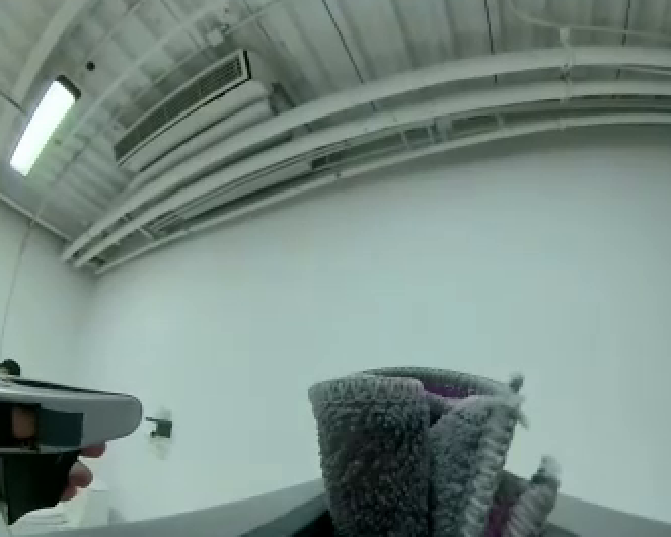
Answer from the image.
How much depth separates the cloth @ (416,535) from pixel (329,67) (m)? Number only.
=> 1.60
Please tell me the depth of pixel (635,497) as seen from the camera. Report lengths in m. Number only.
=> 0.50
If you measured straight from the cloth @ (416,535) to pixel (369,343) with a ruler, what would you get (m)? Number only.
=> 1.28
Which of pixel (586,353) and pixel (347,157) is at the greater distance from the camera?
=> pixel (347,157)
Find the distance between pixel (199,400) and the camera. Report lengths in m. Number only.
=> 1.65
What's the z-distance of pixel (487,185) from the camera (m)? Number only.
=> 1.45
How far off is pixel (586,353) from pixel (347,157) (m)? Number only.
=> 1.69
